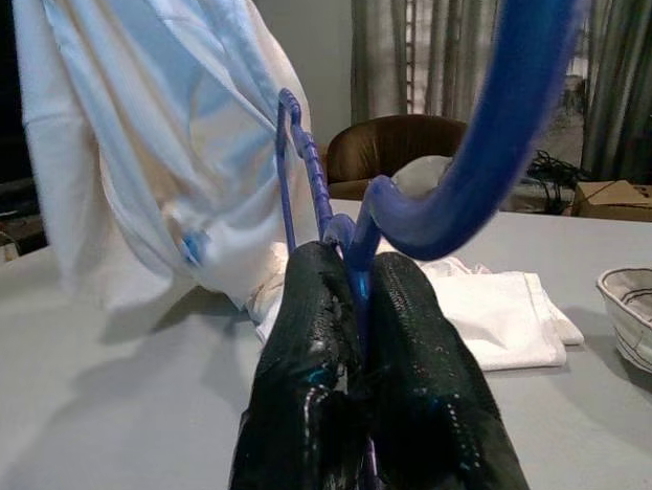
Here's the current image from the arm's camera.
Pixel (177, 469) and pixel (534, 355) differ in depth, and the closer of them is pixel (177, 469).
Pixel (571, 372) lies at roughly 13.6 inches from the camera.
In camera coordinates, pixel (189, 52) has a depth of 9.6 inches.
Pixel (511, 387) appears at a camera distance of 13.1 inches.
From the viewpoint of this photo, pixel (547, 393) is 12.8 inches away.
